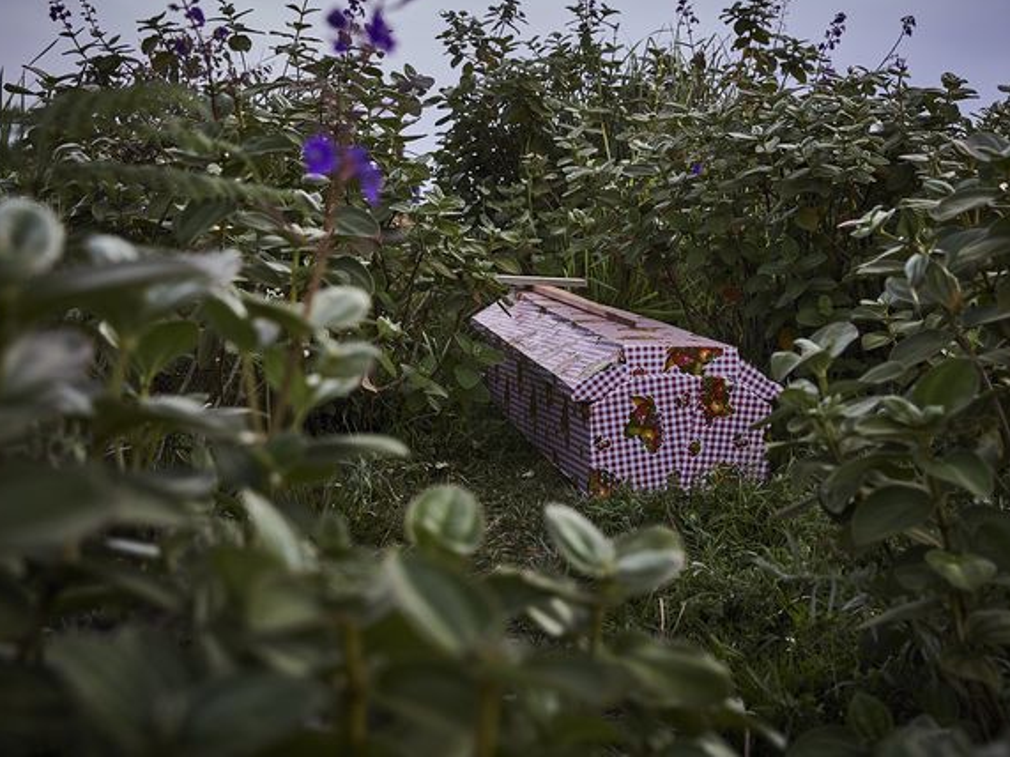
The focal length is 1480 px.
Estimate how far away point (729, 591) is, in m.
2.370
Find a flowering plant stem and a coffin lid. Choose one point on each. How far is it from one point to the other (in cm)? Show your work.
Flowering plant stem: pixel (310, 296), depth ≈ 143.6 cm
Coffin lid: pixel (604, 344), depth ≈ 306.4 cm
Offset in the image plane ≈ 39.0 cm
Depth offset = 306.4 - 143.6 = 162.8 cm
Straight-line distance = sqrt(offset in the image plane^2 + depth offset^2) = sqrt(39.0^2 + 162.8^2) = 167.4 cm
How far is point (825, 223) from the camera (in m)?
3.428
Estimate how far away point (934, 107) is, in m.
3.401
